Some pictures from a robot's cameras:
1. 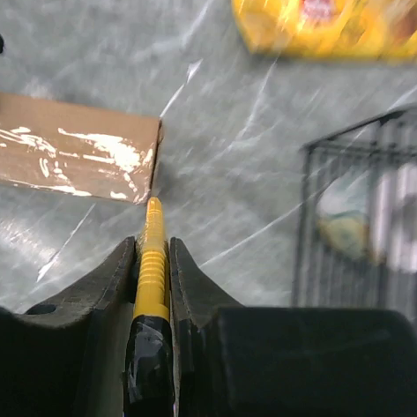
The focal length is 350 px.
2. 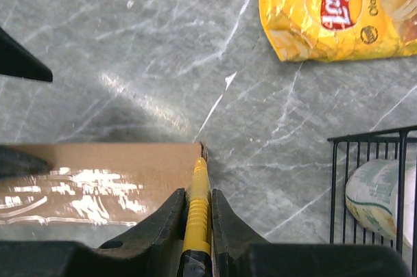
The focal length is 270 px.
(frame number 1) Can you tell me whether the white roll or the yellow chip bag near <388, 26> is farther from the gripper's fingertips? yellow chip bag
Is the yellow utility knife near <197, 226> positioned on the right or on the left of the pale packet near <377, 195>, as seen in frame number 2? left
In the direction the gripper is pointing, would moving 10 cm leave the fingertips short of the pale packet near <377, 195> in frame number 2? no
